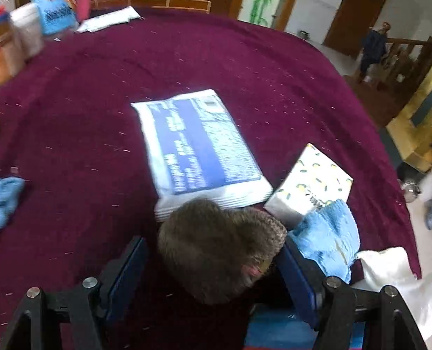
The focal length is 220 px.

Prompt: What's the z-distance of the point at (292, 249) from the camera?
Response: 93 mm

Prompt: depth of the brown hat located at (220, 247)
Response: 96 mm

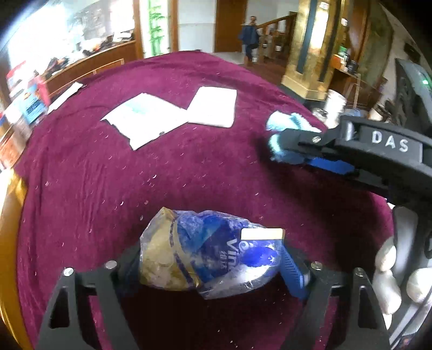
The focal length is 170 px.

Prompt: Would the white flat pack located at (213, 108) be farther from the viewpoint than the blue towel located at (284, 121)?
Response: yes

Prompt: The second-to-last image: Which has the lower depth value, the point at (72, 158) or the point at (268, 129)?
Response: the point at (72, 158)

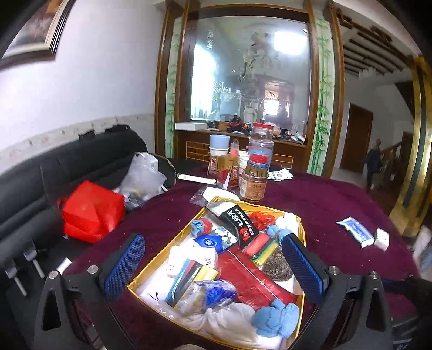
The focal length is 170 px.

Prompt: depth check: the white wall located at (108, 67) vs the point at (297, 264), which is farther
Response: the white wall located at (108, 67)

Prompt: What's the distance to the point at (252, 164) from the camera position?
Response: 471 mm

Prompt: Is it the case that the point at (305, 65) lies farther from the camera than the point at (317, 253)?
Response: yes

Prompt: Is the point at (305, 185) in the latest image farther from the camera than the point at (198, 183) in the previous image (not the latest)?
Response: yes

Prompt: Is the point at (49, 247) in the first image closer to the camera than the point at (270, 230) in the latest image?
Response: yes

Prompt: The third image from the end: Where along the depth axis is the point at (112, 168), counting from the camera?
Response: 155 mm

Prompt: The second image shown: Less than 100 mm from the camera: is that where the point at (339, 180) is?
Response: no

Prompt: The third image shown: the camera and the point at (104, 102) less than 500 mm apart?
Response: no

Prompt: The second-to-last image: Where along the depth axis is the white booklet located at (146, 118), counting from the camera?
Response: 183 mm

